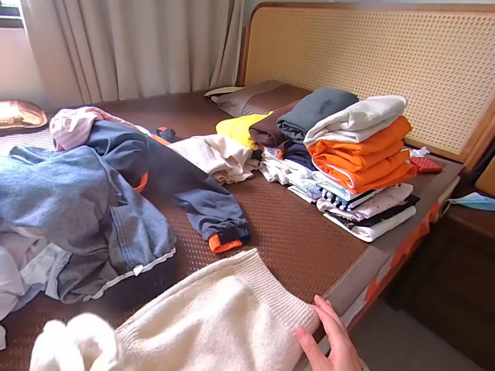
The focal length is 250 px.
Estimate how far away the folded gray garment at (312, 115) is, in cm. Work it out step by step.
Endpoints: (285, 136), (346, 90)
Actual size ≈ 21.0 cm
Size in the image = √((346 − 285)² + (136 − 90)²) = 76 px
Depth = focal length × actual size ÷ size in the image = 250 × 21.0 ÷ 76 = 69.1 cm
